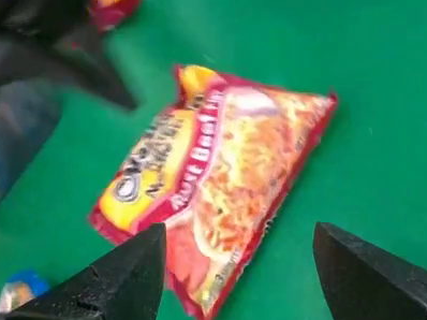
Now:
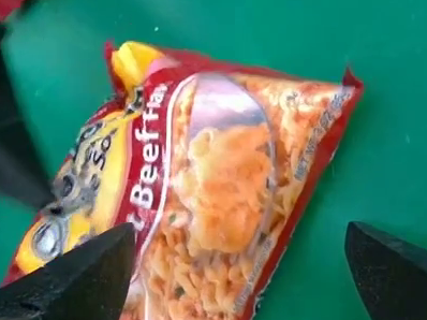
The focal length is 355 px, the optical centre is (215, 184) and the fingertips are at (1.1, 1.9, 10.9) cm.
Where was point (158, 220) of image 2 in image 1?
[210, 169]
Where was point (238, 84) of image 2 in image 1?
[263, 92]
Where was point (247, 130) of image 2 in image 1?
[268, 118]
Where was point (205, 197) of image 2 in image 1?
[240, 156]
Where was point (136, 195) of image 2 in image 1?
[197, 153]
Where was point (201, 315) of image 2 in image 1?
[232, 227]
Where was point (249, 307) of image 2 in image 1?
[261, 227]
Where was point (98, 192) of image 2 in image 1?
[169, 154]
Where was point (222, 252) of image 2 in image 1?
[248, 189]
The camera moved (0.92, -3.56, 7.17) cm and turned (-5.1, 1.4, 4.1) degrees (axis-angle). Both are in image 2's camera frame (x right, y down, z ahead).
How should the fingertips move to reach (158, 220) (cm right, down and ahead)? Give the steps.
Same point in image 1: (210, 169)
Lens distortion: small
With the camera's turn undone = (210, 169) rotated by (5.1, -1.4, -4.1) degrees = (199, 138)
Parallax in y = 138 − 220 = -82 px
Pixels from centre = 138 − 184 = -46 px
Depth = (focal length × move down − pixels from centre × move ahead) / parallax = (355 × (-3.56) − (-46) × 7.17) / (-82) = (-1263.8 − (-329.82)) / (-82) = -933.98 / (-82) = 11.4 cm
Right of the camera = (x − centre x) × depth / focal length = (158 − 215) × 11.4 / 355 = -1.8 cm
Down from the camera = (y − centre y) × depth / focal length = (220 − 184) × 11.4 / 355 = 1.2 cm
From the fingertips = (right, down, depth) − fingertips = (-1.8, 1.2, 11.4) − (1.1, 1.9, 10.9) = (-2.9, -0.7, 0.5) cm
Between the fingers? maybe
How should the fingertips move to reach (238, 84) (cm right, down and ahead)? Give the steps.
Same point in image 1: (263, 92)
Lens distortion: small
With the camera's turn undone = (263, 92) rotated by (5.1, -1.4, -4.1) degrees = (247, 55)
Parallax in y = 55 − 84 = -29 px
Pixels from centre = 55 − 184 = -129 px
Depth = (focal length × move down − pixels from centre × move ahead) / parallax = (355 × (-3.56) − (-129) × 7.17) / (-29) = (-1263.8 − (-924.93)) / (-29) = -338.87 / (-29) = 11.7 cm
Right of the camera = (x − centre x) × depth / focal length = (238 − 215) × 11.7 / 355 = 0.8 cm
Down from the camera = (y − centre y) × depth / focal length = (84 − 184) × 11.7 / 355 = -3.3 cm
From the fingertips = (right, down, depth) − fingertips = (0.8, -3.3, 11.7) − (1.1, 1.9, 10.9) = (-0.3, -5.2, 0.8) cm
Between the fingers? no
